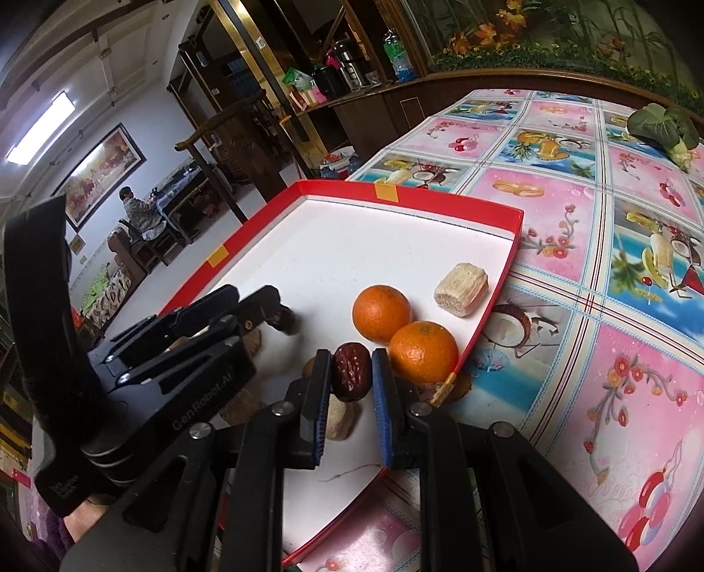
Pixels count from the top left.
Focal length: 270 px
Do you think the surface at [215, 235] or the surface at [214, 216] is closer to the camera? The surface at [215, 235]
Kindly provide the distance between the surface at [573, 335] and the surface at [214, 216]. 4000 mm
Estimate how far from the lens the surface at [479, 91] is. 431 mm
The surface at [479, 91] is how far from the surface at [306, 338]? 628 mm
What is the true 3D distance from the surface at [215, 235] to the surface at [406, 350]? 3176 mm
